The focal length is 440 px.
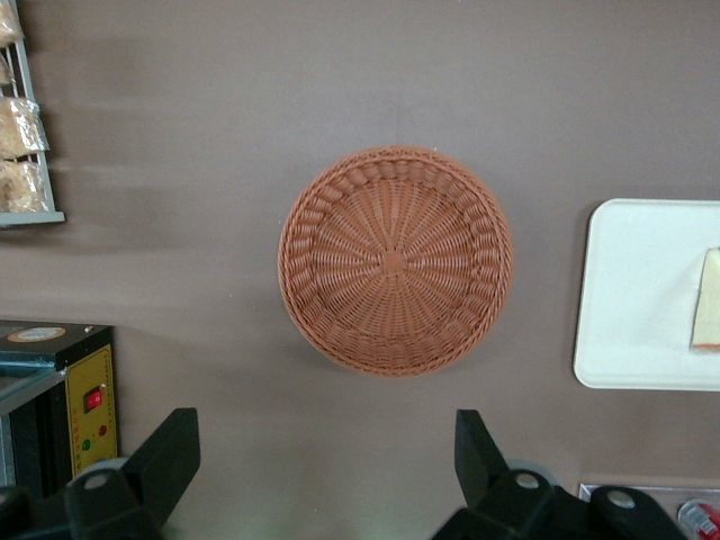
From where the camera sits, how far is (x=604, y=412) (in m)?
0.633

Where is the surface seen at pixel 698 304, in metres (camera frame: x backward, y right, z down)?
(-0.600, 0.464, 0.039)

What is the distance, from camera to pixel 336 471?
656 millimetres

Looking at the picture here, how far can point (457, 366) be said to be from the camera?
0.624 meters

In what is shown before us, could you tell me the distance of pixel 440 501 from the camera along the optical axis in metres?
0.661

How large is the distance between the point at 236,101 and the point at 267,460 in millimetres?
513

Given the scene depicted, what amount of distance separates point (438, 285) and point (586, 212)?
0.222 metres

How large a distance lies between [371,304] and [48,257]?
45.5 centimetres

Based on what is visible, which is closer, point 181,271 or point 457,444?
point 457,444

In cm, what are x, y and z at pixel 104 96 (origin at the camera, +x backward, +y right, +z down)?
(-56.7, -33.9, -23.5)

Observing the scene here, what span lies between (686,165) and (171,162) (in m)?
0.683

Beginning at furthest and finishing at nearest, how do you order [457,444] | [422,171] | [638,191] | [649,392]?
1. [649,392]
2. [638,191]
3. [422,171]
4. [457,444]

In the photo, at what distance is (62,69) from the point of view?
1.846 feet

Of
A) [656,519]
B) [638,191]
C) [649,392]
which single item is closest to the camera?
[656,519]

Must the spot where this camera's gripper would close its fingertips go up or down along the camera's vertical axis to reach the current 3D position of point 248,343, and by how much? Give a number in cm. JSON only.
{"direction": "down", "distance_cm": 4.4}

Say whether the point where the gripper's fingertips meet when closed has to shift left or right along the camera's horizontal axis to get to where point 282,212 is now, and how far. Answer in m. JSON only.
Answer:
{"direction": "left", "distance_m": 0.096}

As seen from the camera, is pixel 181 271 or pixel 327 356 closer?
pixel 327 356

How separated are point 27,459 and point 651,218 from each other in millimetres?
835

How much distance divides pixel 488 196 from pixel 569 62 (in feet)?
0.690

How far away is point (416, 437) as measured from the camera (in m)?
0.644

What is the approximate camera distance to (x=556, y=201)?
0.583 m

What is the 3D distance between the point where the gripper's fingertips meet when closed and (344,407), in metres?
0.495

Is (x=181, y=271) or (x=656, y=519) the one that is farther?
(x=181, y=271)

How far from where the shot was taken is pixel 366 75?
21.98 inches

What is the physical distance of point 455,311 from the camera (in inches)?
23.31

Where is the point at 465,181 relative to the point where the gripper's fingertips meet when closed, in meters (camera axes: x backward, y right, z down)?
(-0.360, 0.135, -0.166)

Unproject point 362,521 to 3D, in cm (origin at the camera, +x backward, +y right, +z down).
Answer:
(-66.9, 0.0, 37.9)
